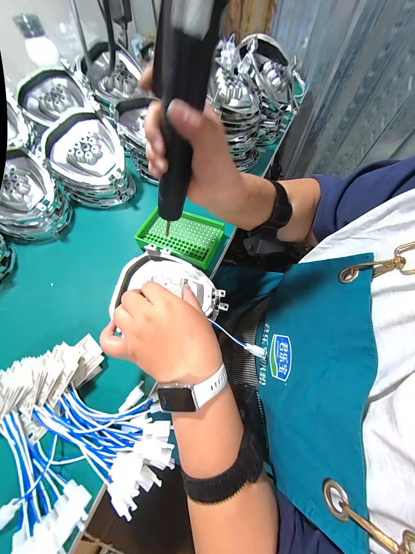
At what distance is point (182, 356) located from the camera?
0.564ft

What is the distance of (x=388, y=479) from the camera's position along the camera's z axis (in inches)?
5.06

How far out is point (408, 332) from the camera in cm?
15.3

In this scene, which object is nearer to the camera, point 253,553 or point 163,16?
point 163,16

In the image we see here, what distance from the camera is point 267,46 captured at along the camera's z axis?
0.382 m

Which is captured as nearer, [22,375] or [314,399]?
[314,399]

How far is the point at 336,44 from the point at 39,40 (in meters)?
0.852

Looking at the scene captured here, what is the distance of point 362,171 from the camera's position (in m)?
0.242

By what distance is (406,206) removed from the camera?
0.171m

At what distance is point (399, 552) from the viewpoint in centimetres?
11.1

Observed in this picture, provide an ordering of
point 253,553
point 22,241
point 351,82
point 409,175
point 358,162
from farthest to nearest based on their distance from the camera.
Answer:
1. point 358,162
2. point 351,82
3. point 22,241
4. point 409,175
5. point 253,553

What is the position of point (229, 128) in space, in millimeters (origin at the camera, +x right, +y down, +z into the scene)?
(44, -288, 353)

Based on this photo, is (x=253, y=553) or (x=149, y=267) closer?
(x=253, y=553)

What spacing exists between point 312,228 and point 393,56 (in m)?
0.819

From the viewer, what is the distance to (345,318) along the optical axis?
19.5cm

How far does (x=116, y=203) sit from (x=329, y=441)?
1.629ft

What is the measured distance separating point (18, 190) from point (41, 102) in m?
0.221

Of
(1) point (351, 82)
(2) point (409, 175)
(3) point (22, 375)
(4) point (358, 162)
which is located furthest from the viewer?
(4) point (358, 162)

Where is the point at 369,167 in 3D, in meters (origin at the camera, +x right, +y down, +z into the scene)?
(0.214, -0.146, 0.241)

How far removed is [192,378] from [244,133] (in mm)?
450

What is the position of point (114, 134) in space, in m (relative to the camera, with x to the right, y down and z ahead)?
(-0.179, -0.274, 0.350)

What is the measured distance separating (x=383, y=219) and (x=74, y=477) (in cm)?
43.6

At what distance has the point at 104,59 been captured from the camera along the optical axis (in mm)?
389
